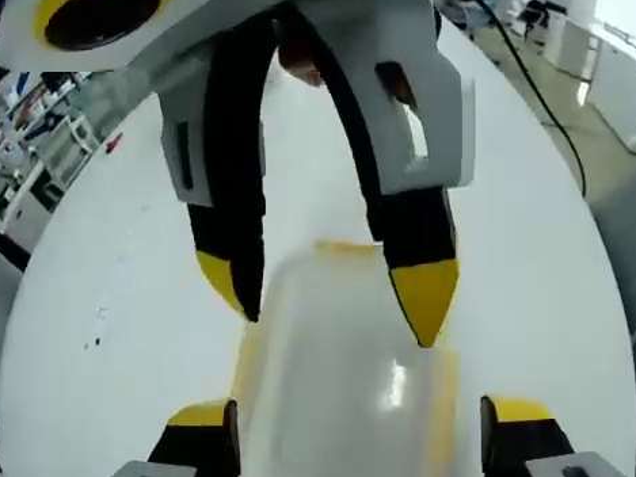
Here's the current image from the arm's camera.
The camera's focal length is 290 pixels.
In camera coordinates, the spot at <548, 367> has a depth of 15.4 cm.
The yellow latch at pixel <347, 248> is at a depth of 26.5 cm.
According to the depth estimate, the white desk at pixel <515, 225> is 23.5 cm from the camera.
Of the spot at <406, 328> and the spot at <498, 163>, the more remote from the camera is the spot at <498, 163>.
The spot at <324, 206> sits 30.3 cm from the camera.
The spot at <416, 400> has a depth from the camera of 17.4 cm.
